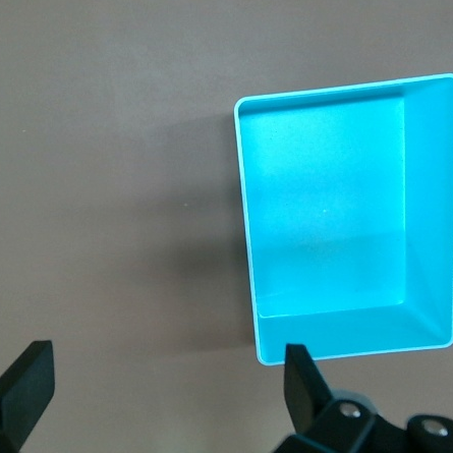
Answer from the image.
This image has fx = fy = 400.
Where's the turquoise bin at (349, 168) relative to the claw, left or right?
Options: left | right
right
In its own camera frame, must the tool tip rise or drop to point straight at the turquoise bin?
Options: down | up
up
How far away from the viewer does the turquoise bin sit?
Options: 25.6 cm | 52.8 cm
52.8 cm
